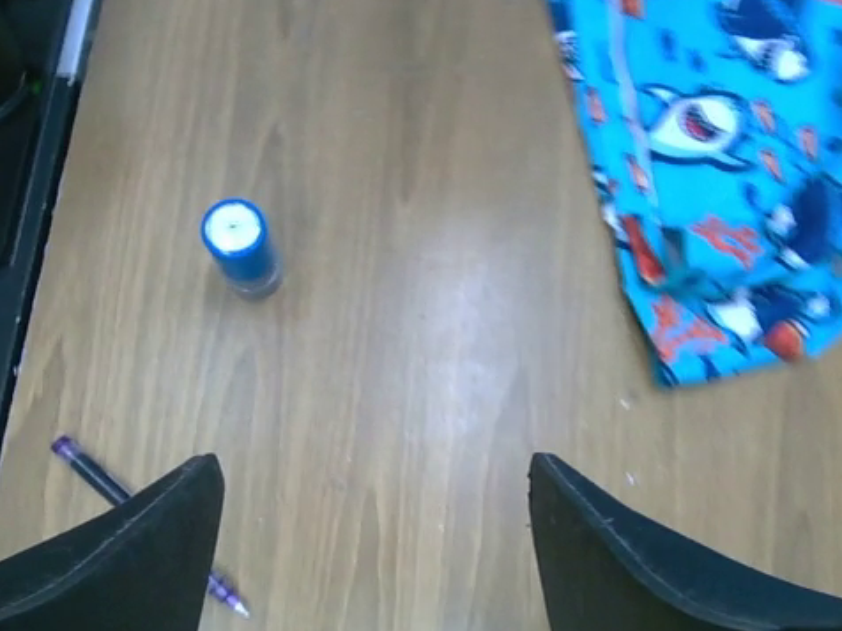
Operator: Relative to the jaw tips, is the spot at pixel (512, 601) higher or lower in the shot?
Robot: Lower.
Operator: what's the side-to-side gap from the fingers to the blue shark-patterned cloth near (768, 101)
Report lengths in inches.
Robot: 8.3 in to the right.
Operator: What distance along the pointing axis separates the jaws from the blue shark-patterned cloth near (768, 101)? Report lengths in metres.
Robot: 0.277 m.
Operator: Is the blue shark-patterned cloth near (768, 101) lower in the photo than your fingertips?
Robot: No.
